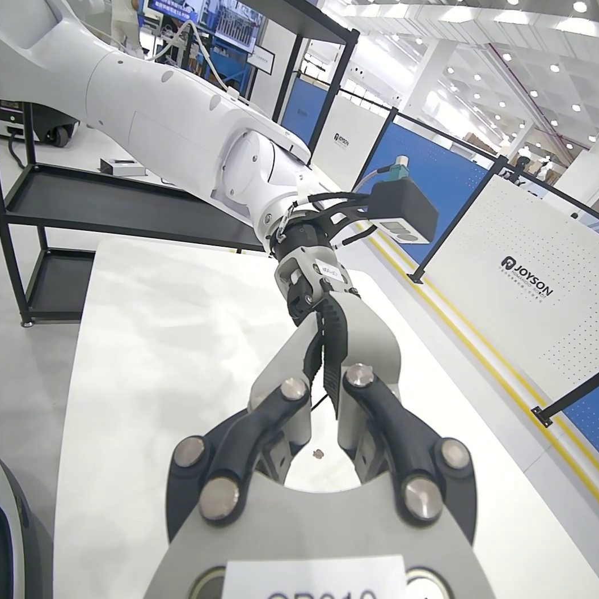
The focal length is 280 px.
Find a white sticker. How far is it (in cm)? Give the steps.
Position in the image: (380, 577)
Edges: (225, 577), (405, 577)
Apparent size = 405 - 225 = 180 px
Real size ≈ 3.2 cm
Distance = focal length × real size / apparent size = 280 × 3.2 / 180 = 5.0 cm
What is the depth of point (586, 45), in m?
3.169
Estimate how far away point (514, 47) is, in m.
3.967
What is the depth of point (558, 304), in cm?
121.8
